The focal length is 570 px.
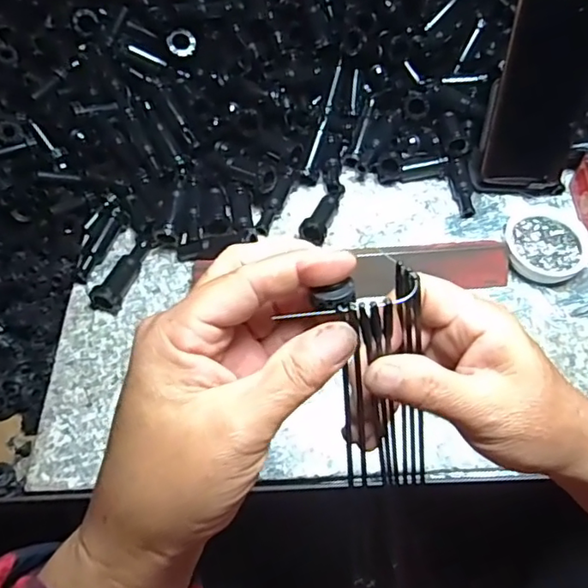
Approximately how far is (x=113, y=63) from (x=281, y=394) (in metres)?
0.427

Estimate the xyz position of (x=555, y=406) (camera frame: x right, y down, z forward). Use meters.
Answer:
(0.116, 0.050, 0.243)

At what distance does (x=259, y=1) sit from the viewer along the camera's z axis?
55.4 centimetres

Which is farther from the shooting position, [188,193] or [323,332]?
[188,193]

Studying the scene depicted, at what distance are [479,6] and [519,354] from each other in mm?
490

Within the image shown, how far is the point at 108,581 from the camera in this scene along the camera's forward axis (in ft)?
0.689

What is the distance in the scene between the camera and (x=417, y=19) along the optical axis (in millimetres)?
566

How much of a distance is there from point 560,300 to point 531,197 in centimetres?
11.9

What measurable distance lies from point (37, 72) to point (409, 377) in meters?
0.462

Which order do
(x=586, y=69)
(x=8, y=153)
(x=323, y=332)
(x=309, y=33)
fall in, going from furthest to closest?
(x=309, y=33) → (x=8, y=153) → (x=586, y=69) → (x=323, y=332)

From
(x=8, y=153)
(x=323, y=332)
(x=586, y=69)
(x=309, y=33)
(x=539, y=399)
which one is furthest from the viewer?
(x=309, y=33)

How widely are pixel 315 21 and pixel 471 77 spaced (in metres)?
0.165

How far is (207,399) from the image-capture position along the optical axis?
0.206 metres

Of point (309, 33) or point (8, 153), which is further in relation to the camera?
point (309, 33)

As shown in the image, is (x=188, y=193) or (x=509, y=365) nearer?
(x=509, y=365)

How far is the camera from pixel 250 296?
0.218m

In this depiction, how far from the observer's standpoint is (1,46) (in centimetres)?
56.5

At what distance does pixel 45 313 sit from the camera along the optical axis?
484 millimetres

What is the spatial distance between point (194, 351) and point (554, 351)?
343 mm

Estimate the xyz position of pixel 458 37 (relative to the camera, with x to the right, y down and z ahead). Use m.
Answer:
(0.172, -0.268, 0.583)

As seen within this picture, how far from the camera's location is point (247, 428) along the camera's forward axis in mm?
202

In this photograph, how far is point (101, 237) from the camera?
19.74 inches

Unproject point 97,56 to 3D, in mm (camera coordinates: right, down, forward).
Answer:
(-169, -207, 526)
